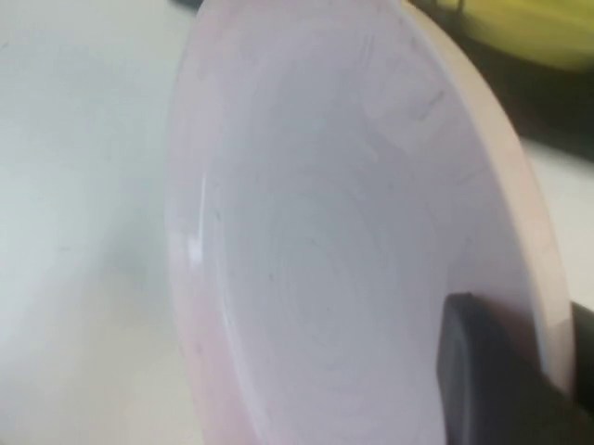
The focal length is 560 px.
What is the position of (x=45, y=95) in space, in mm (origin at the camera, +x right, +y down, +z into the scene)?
(-206, -113, 479)

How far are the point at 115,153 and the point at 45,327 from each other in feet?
0.466

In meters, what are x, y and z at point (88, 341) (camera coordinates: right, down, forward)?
(-0.145, 0.082, 0.407)

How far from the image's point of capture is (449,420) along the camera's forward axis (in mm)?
108

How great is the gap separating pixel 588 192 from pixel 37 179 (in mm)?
400

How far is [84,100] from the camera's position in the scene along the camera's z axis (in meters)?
0.463

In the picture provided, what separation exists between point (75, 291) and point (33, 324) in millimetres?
43

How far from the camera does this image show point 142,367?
1.265 ft

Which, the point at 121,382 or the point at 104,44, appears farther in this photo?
the point at 104,44

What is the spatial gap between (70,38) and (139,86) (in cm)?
9.5

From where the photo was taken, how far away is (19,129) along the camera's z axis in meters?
0.481

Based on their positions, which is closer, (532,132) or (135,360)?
(532,132)

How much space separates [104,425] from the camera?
15.21 inches

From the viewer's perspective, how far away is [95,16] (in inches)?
19.00

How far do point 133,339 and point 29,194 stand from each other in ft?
0.531

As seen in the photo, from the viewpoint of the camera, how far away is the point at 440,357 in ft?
0.391

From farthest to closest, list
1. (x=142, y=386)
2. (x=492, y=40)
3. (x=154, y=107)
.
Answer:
(x=154, y=107) > (x=142, y=386) > (x=492, y=40)

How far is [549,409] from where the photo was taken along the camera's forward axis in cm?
7.2

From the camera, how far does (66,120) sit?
1.524ft

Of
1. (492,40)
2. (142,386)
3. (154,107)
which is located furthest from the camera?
(154,107)

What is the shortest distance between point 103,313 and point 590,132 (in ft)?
1.085

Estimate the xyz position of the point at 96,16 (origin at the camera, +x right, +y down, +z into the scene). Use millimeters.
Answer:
(-164, -182, 482)

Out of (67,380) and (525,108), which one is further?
(67,380)
